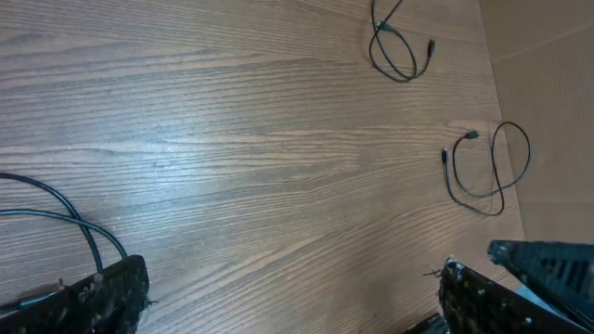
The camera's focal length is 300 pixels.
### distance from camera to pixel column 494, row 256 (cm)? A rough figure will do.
Roughly 29 centimetres

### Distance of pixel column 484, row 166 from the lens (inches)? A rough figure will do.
Roughly 29 inches

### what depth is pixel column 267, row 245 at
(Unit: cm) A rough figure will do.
Roughly 42 centimetres

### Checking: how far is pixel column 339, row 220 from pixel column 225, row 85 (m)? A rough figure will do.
Roughly 0.27 metres

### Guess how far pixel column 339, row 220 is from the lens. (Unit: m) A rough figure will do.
Roughly 0.48 metres

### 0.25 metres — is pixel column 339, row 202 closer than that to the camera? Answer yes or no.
No

